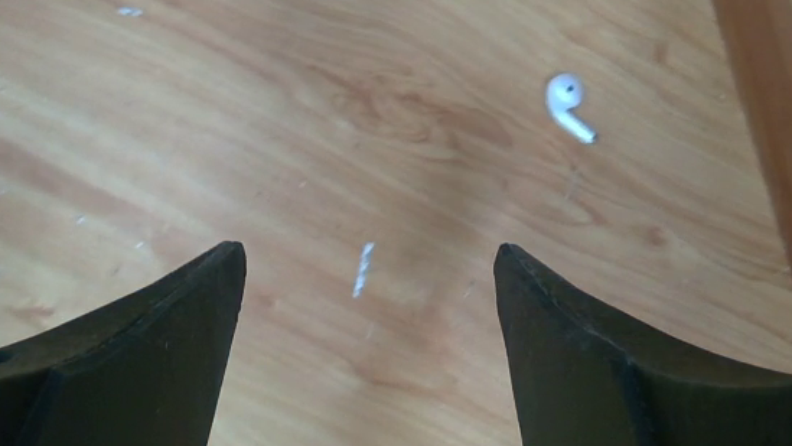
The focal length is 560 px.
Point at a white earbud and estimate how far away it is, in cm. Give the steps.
Location: (564, 88)
Edges: (558, 76), (575, 135)
Size in pixels = sqrt((575 - 558)**2 + (135 - 76)**2) = 61 px
Actual size ~ 2.8 cm
Depth = focal length * actual size / size in pixels = 560 * 2.8 / 61 = 25.7 cm
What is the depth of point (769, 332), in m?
0.261
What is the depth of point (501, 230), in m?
0.258
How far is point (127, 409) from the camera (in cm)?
8.1
